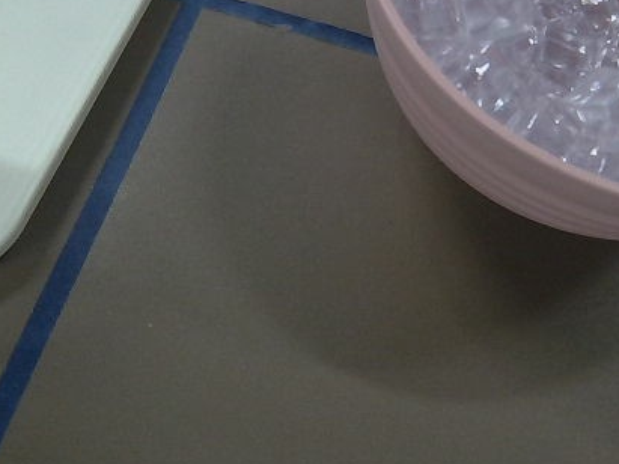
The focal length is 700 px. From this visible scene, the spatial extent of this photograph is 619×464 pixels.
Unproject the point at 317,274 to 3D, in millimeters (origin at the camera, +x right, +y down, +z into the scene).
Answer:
(3, 17, 273)

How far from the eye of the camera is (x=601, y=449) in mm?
255

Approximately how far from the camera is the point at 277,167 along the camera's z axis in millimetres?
290

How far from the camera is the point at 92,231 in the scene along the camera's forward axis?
0.274 m

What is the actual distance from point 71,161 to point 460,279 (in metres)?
0.163

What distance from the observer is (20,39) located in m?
0.302

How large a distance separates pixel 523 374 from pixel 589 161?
0.298ft

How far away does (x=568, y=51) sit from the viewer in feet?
0.820

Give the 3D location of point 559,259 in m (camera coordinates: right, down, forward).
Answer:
(0.101, 0.011, 0.282)

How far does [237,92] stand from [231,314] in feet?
0.324

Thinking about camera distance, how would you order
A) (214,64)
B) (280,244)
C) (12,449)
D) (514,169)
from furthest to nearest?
(214,64), (280,244), (12,449), (514,169)

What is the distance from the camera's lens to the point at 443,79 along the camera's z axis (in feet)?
0.648

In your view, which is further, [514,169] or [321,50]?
[321,50]

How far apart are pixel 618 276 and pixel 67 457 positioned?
0.712ft

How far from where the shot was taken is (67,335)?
0.258 meters

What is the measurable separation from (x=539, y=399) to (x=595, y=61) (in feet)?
0.413

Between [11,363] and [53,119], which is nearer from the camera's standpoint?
[11,363]

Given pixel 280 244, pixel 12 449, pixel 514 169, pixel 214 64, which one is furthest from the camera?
pixel 214 64

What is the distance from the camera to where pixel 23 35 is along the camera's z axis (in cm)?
30.4

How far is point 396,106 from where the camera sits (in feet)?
1.001

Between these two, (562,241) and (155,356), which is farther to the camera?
(562,241)

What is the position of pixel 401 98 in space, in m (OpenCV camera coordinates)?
(0.031, -0.046, 0.237)

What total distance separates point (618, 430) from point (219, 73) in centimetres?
21.4
